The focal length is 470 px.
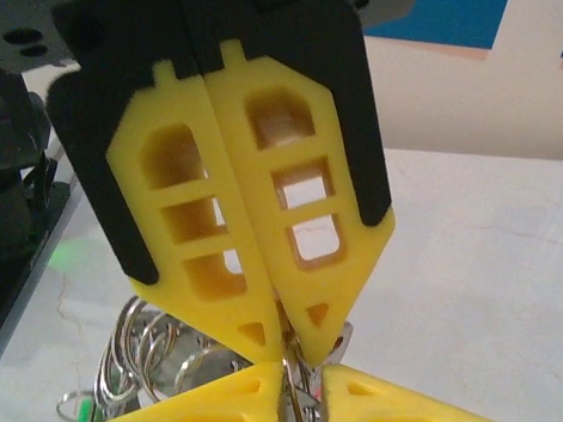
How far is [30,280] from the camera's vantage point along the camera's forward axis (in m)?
0.35

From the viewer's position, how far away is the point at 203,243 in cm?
8.8

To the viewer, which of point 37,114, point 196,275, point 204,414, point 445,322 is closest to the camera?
point 204,414

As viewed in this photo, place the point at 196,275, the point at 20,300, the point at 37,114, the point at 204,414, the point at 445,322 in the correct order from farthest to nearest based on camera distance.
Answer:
the point at 445,322
the point at 20,300
the point at 37,114
the point at 196,275
the point at 204,414

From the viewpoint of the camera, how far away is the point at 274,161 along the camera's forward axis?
3.26 inches

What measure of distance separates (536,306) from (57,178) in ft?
1.52

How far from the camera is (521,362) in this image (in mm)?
333

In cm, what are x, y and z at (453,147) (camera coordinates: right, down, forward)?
(26.7, -9.8, 71.8)

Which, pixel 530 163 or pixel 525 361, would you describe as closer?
pixel 525 361

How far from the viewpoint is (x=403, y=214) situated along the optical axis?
0.49 metres

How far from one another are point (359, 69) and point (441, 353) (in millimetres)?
304

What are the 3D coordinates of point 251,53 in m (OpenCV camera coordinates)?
(-0.005, -0.025, 0.076)

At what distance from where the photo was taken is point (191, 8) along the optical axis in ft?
0.24

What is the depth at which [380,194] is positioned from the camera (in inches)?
3.36

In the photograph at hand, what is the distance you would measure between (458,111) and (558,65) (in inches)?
6.05

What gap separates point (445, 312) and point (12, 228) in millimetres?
337

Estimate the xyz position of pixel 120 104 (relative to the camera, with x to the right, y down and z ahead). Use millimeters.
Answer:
(-27, -18, 79)

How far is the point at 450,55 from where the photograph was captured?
63.8 centimetres

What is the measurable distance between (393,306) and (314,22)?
326 mm

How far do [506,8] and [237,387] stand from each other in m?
0.68

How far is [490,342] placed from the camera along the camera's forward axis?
0.35m

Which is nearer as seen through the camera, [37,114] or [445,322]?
[37,114]

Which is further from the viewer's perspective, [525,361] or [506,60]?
[506,60]
